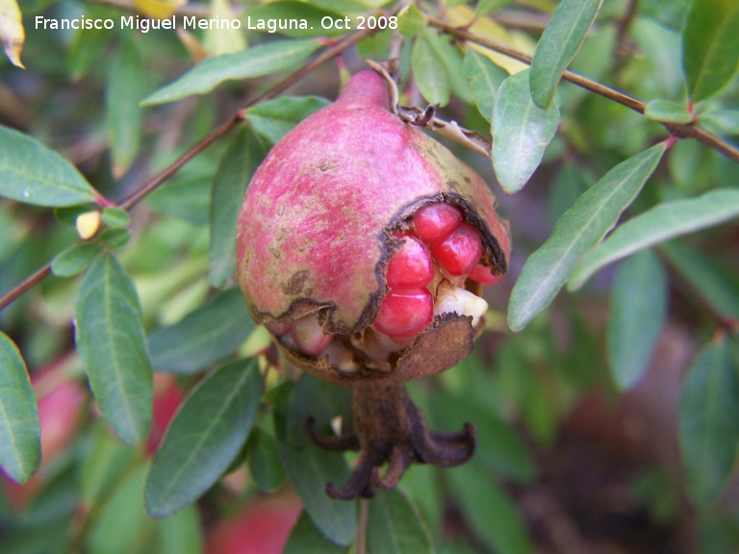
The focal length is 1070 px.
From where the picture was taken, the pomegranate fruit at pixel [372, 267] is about 17.4 centimeters away.
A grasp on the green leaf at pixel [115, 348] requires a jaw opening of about 1.2 centimeters.
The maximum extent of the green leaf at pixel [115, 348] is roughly 3.6 centimeters.
